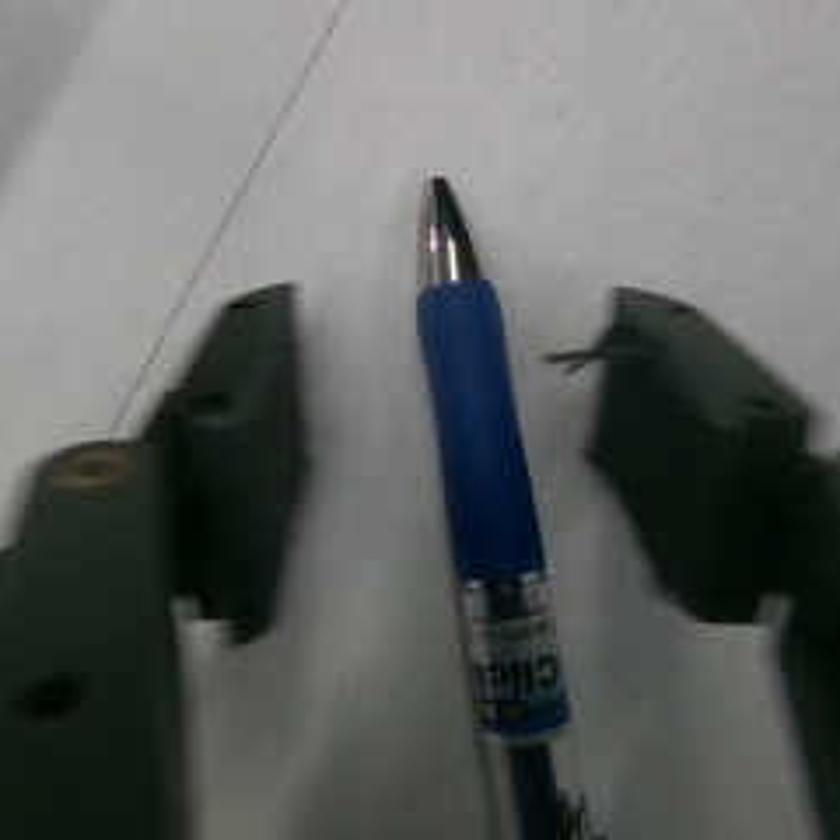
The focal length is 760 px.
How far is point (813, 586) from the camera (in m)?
0.07
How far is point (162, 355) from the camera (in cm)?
10.9
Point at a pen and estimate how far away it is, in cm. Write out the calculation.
Pixel: (512, 652)
Edges: (450, 519), (533, 505)
Apparent span = √((533 - 450)² + (519 - 505)²) = 84 px
True span ≈ 1.1 cm
Depth = focal length × true span / apparent span = 760 × 1.1 / 84 = 10.0 cm
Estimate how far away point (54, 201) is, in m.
0.11
